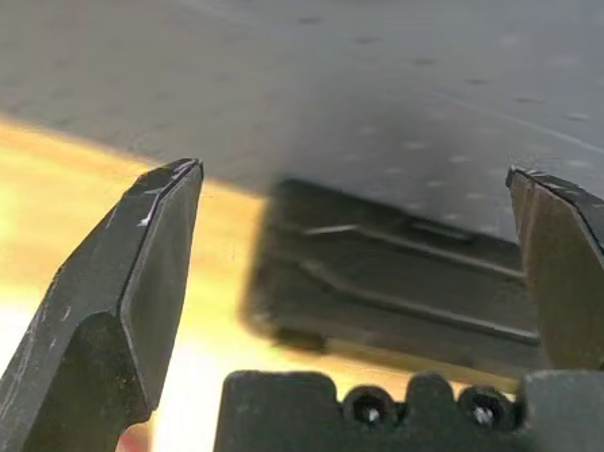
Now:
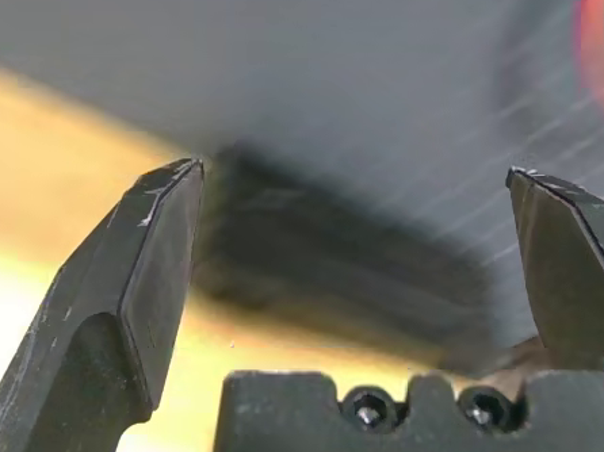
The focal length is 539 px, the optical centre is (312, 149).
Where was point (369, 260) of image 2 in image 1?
[427, 290]
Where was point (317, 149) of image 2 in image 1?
[368, 178]
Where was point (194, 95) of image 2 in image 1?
[238, 139]
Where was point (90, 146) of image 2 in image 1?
hidden
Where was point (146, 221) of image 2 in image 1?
on the gripper
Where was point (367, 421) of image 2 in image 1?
on the gripper
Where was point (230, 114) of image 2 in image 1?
[276, 153]
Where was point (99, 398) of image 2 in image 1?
on the gripper
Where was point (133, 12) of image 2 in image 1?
[165, 75]
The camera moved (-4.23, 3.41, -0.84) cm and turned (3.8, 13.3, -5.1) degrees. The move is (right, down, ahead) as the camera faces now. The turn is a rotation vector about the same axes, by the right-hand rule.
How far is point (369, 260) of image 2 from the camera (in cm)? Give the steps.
Same point in image 1: (427, 290)
Lens distortion: small
Without the rotation = (427, 290) rotated by (-3.8, -13.3, 5.1) degrees = (287, 330)
Shift in x = 287 - 369 = -82 px
Pixels from centre = 287 - 312 = -25 px
Depth = (focal length * move right - pixels from centre * move ahead) / shift = (539 * (-4.23) - (-25) * (-0.84)) / (-82) = (-2279.97 - 21) / (-82) = -2300.97 / (-82) = 28.1 cm
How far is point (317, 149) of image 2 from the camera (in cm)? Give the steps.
Same point in image 1: (368, 178)
Lens distortion: small
Without the rotation = (368, 178) rotated by (-3.8, -13.3, 5.1) degrees = (238, 214)
Shift in x = 238 - 317 = -79 px
Pixels from centre = 238 - 312 = -74 px
Depth = (focal length * move right - pixels from centre * move ahead) / shift = (539 * (-4.23) - (-74) * (-0.84)) / (-79) = (-2279.97 - 62.16) / (-79) = -2342.13 / (-79) = 29.6 cm
